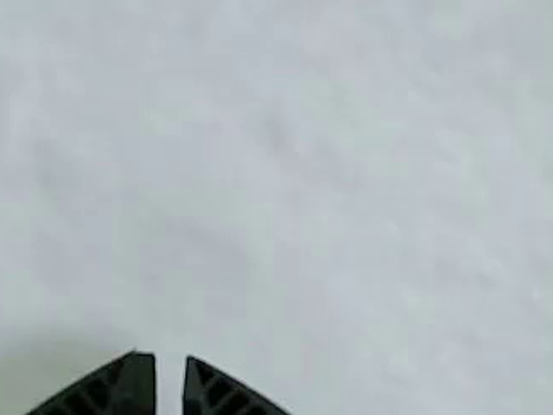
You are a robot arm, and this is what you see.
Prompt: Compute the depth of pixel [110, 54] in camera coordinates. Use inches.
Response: 6.0 in

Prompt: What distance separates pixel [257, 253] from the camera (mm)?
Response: 143 mm

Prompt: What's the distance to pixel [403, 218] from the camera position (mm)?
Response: 145 mm

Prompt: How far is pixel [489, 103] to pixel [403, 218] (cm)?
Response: 2.7 cm

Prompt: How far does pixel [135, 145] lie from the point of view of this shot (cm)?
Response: 14.8 cm

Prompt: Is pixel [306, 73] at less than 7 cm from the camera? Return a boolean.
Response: False

